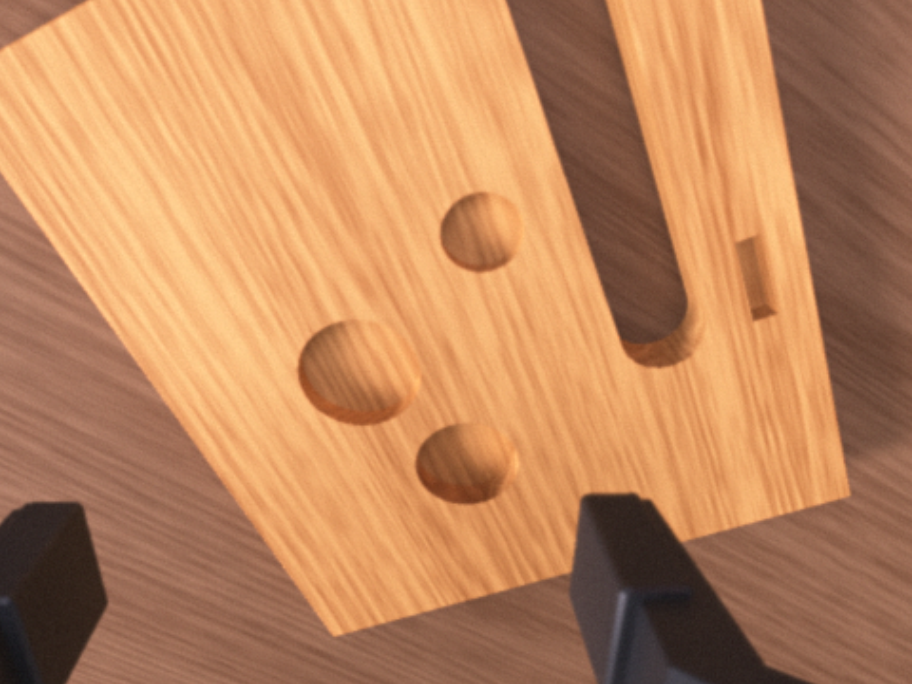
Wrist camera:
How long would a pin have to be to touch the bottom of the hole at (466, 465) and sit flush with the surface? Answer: 0.8 cm
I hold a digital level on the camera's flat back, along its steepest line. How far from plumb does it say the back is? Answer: 61 degrees
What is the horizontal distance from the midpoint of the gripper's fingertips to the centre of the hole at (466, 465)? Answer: 5.0 cm
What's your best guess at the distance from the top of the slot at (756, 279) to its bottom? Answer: 0.5 cm
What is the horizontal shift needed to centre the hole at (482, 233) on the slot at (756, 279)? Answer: 6.7 cm
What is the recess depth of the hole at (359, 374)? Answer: 0.7 cm
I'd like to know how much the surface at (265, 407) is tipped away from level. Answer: 0 degrees
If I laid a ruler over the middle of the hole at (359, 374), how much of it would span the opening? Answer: 3.3 cm
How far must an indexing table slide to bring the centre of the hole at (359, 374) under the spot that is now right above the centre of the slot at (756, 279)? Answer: 10.0 cm
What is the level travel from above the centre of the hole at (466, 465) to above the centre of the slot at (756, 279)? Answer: 8.8 cm
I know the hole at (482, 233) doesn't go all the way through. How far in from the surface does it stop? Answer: 0.5 cm
